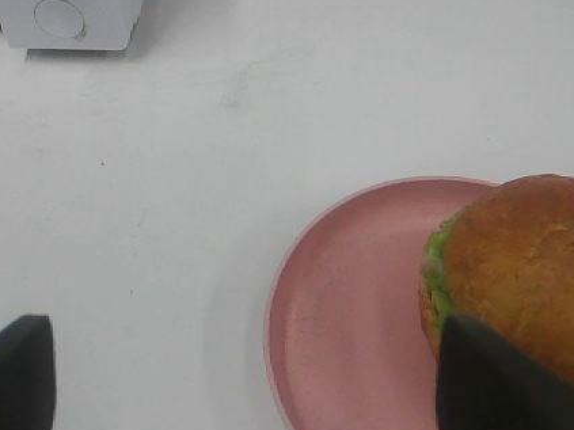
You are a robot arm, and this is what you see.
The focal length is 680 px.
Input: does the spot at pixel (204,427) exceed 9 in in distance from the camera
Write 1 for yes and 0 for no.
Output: 1
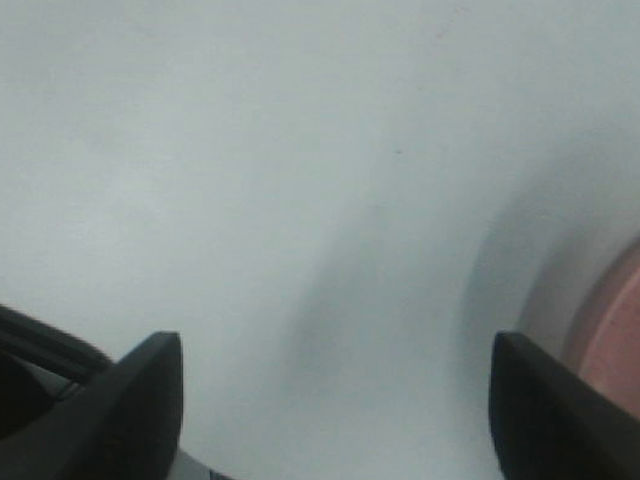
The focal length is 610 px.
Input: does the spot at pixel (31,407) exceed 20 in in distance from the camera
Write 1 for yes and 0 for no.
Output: 0
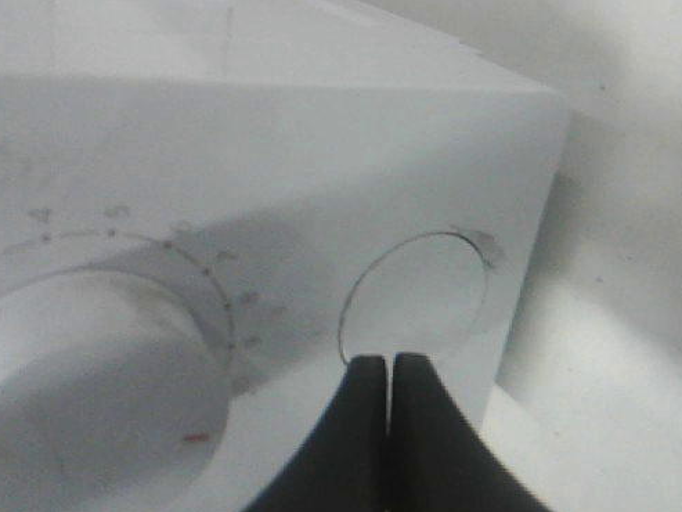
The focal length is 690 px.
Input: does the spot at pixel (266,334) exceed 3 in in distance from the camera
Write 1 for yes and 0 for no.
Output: 1
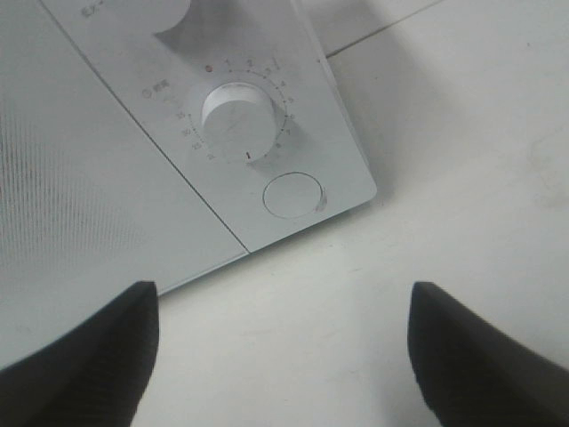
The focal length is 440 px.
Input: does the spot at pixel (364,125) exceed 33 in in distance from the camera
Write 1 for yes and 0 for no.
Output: 0
